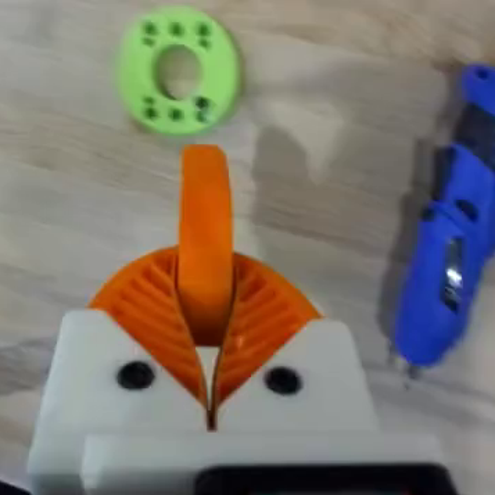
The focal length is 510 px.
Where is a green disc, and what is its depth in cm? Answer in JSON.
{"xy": [172, 27], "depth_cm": 35.6}
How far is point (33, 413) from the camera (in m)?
0.474
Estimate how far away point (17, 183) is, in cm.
42.3
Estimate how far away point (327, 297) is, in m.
0.400
